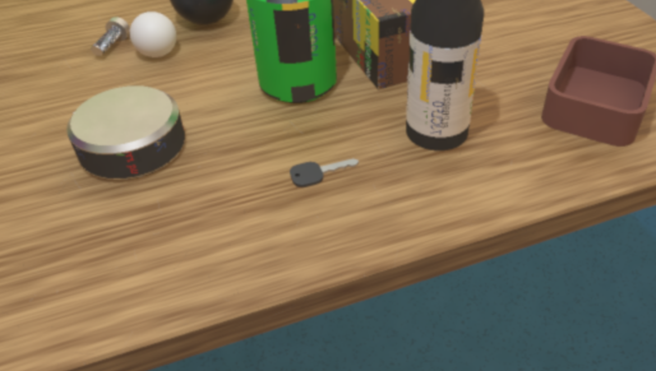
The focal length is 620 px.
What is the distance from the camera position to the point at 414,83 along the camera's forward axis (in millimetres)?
477

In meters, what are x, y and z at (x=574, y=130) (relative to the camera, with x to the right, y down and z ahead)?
(0.208, -0.046, 0.510)

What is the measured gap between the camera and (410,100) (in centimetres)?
49.3

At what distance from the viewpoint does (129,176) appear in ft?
1.618

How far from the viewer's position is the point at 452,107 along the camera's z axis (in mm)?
476

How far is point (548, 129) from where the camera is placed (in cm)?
52.0

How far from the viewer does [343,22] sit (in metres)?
0.603

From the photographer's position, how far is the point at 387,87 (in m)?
0.574

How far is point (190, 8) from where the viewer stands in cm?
63.1

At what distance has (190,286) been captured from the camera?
1.381ft
